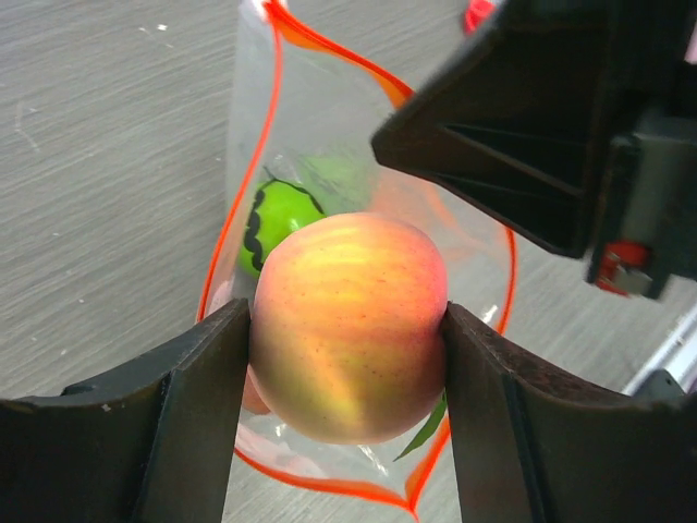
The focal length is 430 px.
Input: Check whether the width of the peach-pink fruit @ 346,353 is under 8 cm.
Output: yes
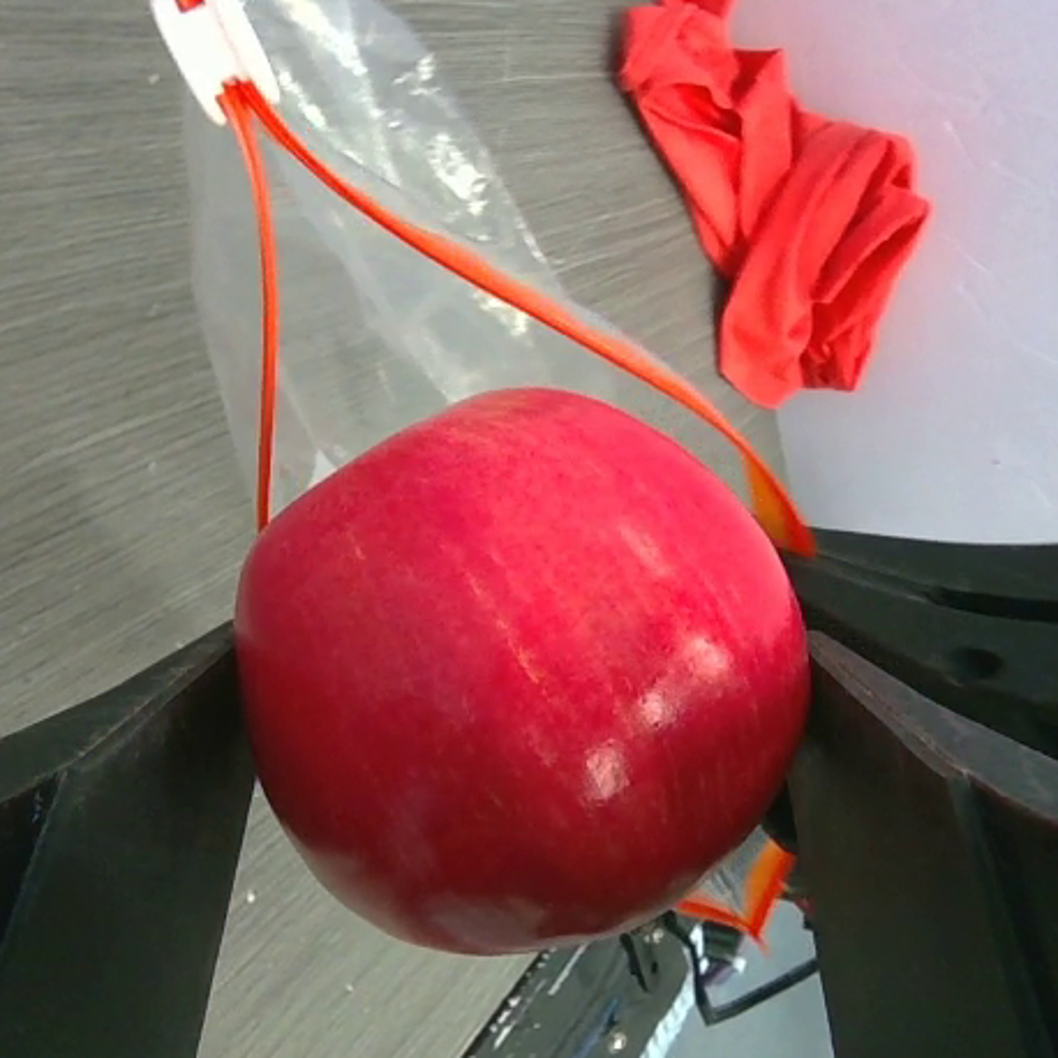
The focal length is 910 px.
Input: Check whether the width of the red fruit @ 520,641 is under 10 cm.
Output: yes
